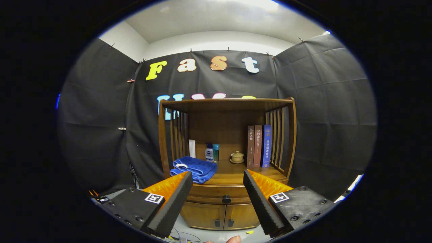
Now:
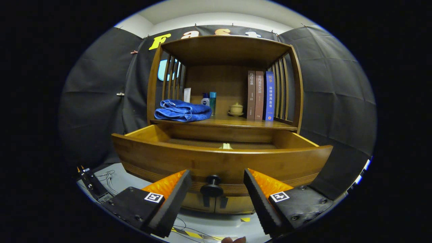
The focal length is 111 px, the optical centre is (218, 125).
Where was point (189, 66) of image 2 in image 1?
[191, 114]
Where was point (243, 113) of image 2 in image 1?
[243, 160]
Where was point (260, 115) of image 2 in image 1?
[258, 164]
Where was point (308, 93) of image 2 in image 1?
[303, 125]
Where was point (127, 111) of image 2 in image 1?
[131, 146]
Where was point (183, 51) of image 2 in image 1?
[185, 107]
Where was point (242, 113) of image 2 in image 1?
[242, 161]
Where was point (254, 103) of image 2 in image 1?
[253, 155]
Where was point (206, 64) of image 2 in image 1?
[207, 112]
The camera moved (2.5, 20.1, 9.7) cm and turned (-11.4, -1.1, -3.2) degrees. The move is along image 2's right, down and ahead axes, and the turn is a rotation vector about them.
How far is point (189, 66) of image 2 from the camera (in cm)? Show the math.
Match in image 1: (191, 114)
Lens distortion: too large to triangulate
Depth by eye ≈ 62.4 cm
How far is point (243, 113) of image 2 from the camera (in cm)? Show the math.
Match in image 1: (243, 160)
Lens distortion: too large to triangulate
Depth by eye ≈ 58.1 cm
